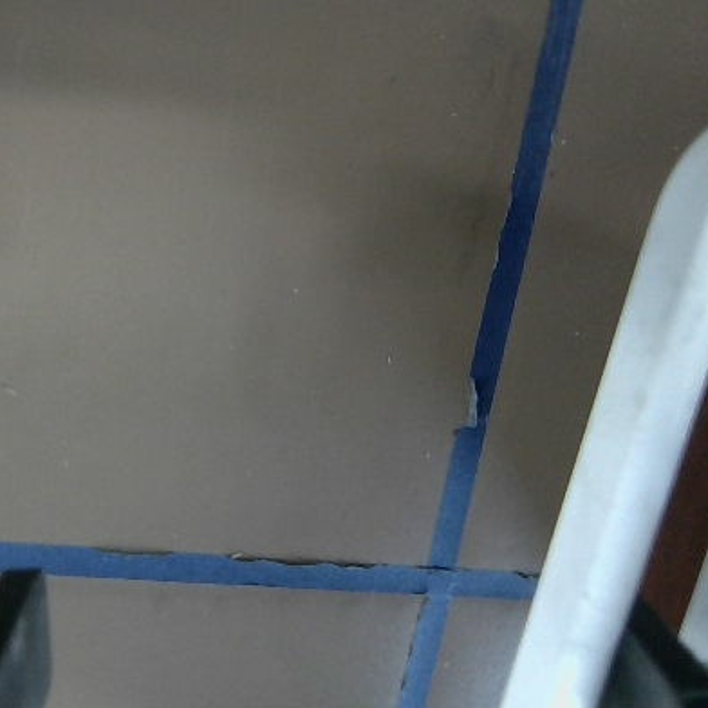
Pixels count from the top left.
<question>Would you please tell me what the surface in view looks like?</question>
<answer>It is a flat, brownish-grey surface with small specks, divided by strips of blue tape.</answer>
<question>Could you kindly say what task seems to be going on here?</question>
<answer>It isn't clear from this photo.</answer>
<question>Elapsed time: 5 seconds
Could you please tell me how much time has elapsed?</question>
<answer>5 seconds</answer>
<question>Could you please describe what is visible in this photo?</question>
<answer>The photo shows a flat, brownish-grey surface marked with strips of blue tape, some with torn or peeling edges. A long, smooth, white object with a rounded end runs along the right side, with something reddish-brown beside it. Dark, blurry shapes, probably parts of the gripper, appear in the lower corners.</answer>
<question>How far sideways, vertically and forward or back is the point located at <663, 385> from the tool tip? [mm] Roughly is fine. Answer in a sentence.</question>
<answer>In the tool frame, the point located at <663, 385> is offset from the fingertips by 62 mm right, 41 mm up and 13 mm back.</answer>
